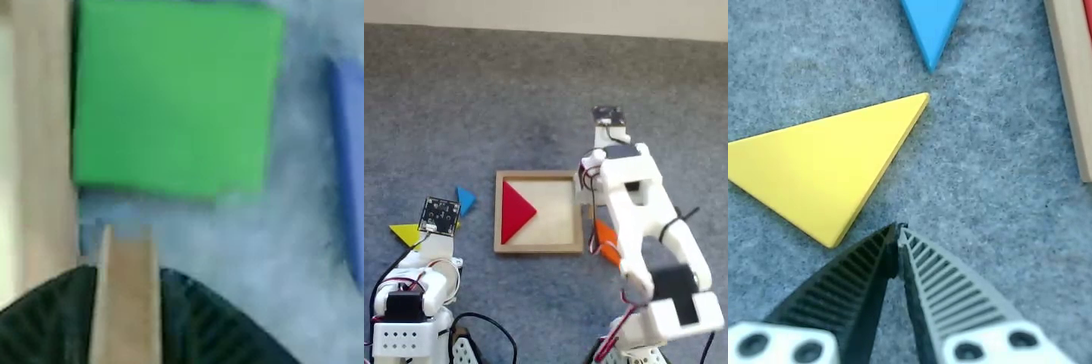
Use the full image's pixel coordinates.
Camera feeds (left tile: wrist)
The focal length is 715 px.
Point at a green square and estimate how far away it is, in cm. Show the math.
Pixel: (177, 96)
Endpoints: (73, 89), (272, 105)
Size in pixels = sqrt((272 - 73)^2 + (105 - 89)^2) = 200 px
Physical size: about 3.6 cm
Distance = focal length * physical size / size in pixels = 715 * 3.6 / 200 = 12.9 cm
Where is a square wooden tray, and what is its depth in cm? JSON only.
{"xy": [42, 89], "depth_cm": 12.9}
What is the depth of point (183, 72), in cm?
12.8
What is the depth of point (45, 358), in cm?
9.9
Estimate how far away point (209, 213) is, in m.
0.144
